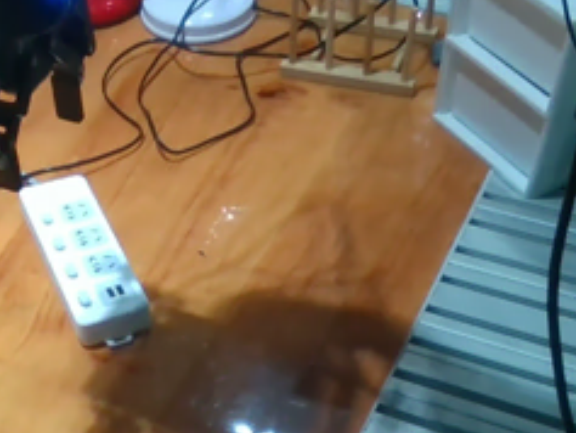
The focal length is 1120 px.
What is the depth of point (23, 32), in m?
0.727
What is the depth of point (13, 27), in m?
0.724
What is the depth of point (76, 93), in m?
0.843
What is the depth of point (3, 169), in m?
0.790
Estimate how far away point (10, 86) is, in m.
0.762
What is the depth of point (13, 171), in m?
0.795
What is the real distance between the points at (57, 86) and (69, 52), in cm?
5.0
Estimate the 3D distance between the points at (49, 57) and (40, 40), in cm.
2.0
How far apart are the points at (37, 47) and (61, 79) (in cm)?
6.9
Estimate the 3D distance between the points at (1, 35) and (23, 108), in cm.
5.6
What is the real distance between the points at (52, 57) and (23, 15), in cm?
7.5
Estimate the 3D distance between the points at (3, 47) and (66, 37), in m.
0.111
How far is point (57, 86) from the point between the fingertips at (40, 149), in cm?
5.1
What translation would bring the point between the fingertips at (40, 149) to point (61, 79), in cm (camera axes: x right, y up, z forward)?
1.7, 5.3, -0.1
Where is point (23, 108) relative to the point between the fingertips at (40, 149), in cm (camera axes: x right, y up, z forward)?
-0.2, 1.3, -7.2
